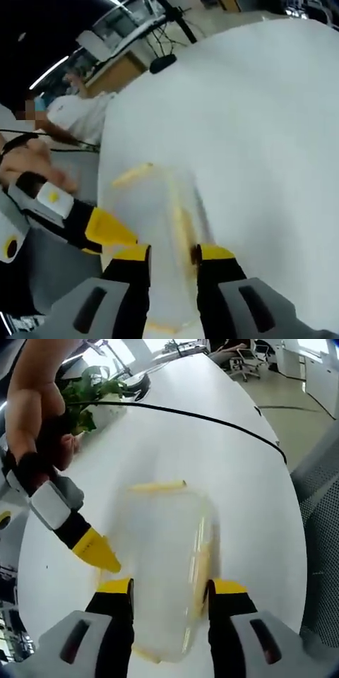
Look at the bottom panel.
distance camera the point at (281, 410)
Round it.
1.12m
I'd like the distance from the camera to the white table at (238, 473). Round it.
0.21m
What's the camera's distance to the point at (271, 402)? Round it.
1.21m
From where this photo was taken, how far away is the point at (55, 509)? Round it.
0.08m
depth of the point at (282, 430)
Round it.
1.03m
